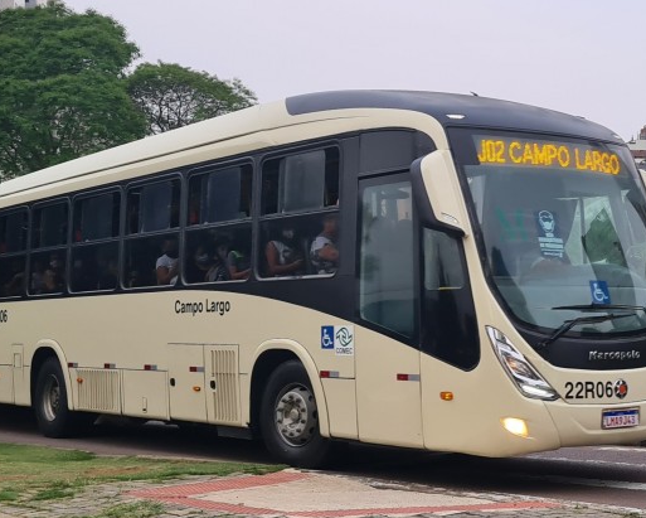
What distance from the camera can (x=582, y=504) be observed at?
9381 mm

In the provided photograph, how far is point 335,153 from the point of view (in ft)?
42.0

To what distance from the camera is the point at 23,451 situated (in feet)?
51.4

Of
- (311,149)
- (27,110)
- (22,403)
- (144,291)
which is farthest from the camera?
(27,110)

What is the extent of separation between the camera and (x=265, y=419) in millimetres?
13395

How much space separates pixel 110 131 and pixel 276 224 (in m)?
37.3

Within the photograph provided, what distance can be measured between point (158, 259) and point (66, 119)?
34.6 metres

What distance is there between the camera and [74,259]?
17.9m

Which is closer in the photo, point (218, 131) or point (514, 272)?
point (514, 272)

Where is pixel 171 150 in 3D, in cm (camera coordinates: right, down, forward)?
(-174, -125, 1570)

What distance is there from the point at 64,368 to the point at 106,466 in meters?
5.57

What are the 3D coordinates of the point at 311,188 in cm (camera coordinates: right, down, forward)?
(-11, -68, 1310)

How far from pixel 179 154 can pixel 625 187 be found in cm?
538

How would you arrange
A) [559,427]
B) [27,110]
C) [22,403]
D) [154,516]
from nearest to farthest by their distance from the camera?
1. [154,516]
2. [559,427]
3. [22,403]
4. [27,110]

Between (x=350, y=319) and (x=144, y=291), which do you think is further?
(x=144, y=291)

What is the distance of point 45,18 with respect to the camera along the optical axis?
5394cm

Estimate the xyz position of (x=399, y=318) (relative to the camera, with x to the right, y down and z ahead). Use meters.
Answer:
(0.66, 0.51, 11.78)

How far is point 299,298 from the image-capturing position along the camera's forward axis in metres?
13.0

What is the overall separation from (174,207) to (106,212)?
1.97 m

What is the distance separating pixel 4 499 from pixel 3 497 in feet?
0.32

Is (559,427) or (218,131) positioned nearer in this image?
(559,427)

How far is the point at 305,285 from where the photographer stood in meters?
12.9

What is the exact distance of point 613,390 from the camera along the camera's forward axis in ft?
37.1
